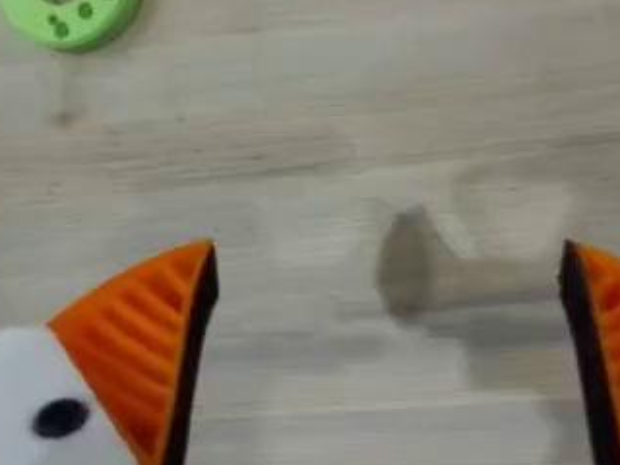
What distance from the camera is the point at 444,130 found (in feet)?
1.376

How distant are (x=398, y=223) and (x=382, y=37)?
0.114 metres

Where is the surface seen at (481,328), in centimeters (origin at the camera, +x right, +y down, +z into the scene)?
(10.3, 5.7, 41.6)

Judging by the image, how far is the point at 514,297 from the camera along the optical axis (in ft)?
1.349

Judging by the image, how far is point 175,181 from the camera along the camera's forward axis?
45.9cm

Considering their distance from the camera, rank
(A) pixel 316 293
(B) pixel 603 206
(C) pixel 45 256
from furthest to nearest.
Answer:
(C) pixel 45 256 → (A) pixel 316 293 → (B) pixel 603 206

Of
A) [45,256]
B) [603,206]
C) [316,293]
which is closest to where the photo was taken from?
[603,206]

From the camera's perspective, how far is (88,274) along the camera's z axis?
47.5 cm

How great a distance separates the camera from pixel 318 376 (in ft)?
1.443

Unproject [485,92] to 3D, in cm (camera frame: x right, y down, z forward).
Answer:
(10.5, -8.4, 41.3)

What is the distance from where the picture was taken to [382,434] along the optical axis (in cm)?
43.1

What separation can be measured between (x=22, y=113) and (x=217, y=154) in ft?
0.446

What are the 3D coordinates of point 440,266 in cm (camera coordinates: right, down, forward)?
(7.9, 2.0, 42.1)

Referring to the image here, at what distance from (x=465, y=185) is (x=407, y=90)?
0.222ft

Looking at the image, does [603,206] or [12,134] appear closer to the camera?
[603,206]

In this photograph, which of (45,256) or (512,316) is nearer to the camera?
(512,316)

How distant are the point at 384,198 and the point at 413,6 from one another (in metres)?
0.117

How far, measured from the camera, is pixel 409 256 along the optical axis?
1.396ft

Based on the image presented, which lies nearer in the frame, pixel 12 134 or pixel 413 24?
pixel 413 24

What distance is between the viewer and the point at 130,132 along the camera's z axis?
46.6 cm

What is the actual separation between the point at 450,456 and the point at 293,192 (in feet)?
0.612

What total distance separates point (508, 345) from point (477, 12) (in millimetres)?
200

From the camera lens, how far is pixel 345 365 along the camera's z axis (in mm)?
436
